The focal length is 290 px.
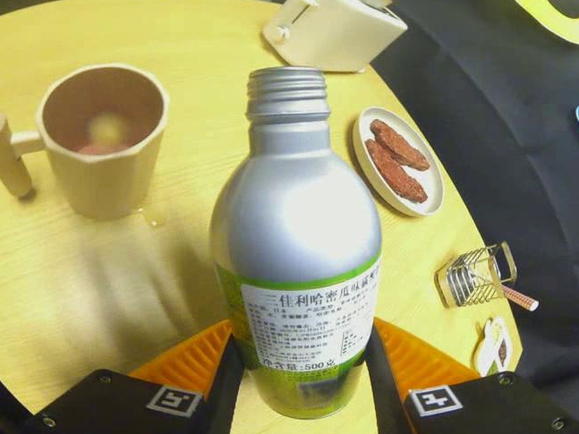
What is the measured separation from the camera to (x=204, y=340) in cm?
12.1

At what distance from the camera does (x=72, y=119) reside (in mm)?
168

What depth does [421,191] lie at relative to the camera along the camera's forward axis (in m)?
0.384

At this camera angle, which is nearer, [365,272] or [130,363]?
[365,272]

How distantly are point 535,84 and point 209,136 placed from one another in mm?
634

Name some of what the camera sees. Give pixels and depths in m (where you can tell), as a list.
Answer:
- bottle [298, 233]: 0.080 m
- table [30, 268]

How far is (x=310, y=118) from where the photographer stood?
8.5 centimetres

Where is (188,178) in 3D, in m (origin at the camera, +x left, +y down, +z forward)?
(0.099, -0.042, 0.272)

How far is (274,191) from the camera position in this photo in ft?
0.273

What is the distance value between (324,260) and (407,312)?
0.299m

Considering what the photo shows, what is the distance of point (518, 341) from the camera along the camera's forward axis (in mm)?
446

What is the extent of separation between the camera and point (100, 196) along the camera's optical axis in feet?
0.562

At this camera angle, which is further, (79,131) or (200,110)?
(200,110)

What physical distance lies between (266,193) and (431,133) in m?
0.660

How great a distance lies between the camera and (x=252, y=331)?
0.099 meters

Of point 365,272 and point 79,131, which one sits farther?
point 79,131

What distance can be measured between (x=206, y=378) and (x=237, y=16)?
64.9cm

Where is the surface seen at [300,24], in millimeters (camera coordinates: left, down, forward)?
(-10, -323, 341)
